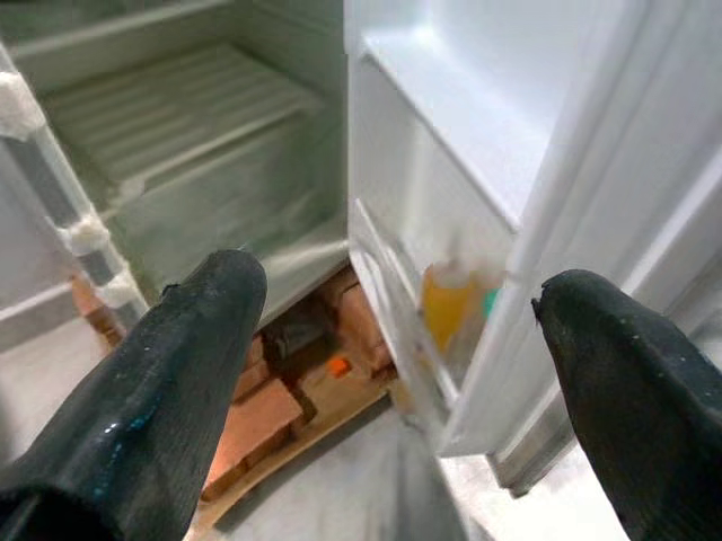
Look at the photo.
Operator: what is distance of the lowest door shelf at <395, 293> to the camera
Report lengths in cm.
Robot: 56.9 cm
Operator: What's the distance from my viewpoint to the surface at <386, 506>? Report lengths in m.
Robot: 0.749 m
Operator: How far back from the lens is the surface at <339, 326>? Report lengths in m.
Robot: 0.847 m
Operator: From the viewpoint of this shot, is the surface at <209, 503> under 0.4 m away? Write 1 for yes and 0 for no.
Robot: 0
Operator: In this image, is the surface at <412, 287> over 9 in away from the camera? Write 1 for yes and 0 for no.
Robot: 1
